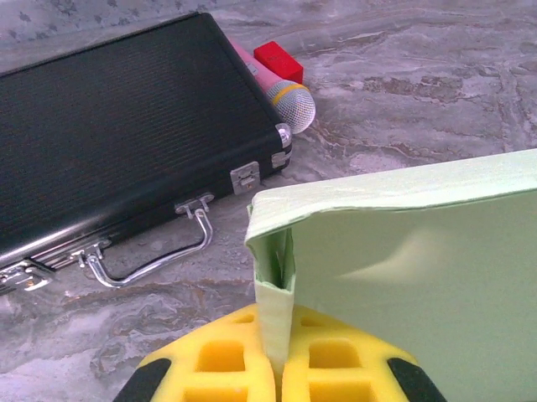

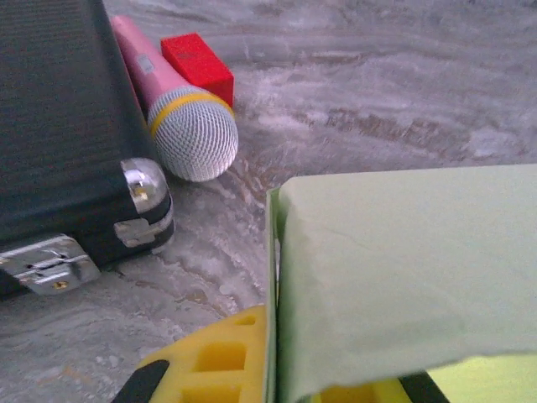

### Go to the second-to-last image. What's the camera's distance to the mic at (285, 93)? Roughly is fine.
around 325 mm

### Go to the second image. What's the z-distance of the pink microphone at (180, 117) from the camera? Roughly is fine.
around 172 mm

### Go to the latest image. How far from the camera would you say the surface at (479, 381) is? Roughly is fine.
around 159 mm

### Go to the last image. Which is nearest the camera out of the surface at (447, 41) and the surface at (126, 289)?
the surface at (126, 289)

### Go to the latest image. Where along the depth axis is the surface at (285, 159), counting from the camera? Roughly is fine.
around 230 mm

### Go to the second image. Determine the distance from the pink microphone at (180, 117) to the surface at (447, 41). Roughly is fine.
around 329 mm

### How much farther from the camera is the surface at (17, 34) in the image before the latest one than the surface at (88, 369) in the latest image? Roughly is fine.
311 mm

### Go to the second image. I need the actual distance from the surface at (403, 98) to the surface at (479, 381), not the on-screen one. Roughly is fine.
around 220 mm

